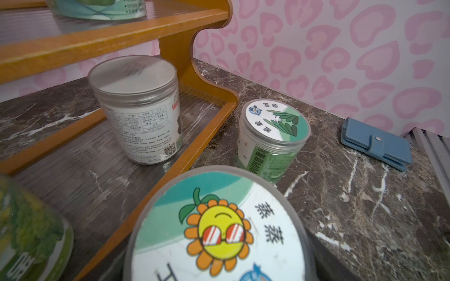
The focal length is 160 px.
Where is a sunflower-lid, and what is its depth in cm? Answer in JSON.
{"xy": [219, 227], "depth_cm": 6.7}
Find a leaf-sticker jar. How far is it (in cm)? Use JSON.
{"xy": [274, 128], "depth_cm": 17.7}
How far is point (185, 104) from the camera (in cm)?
32.4
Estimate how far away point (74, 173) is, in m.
0.201
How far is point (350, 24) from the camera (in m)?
0.360
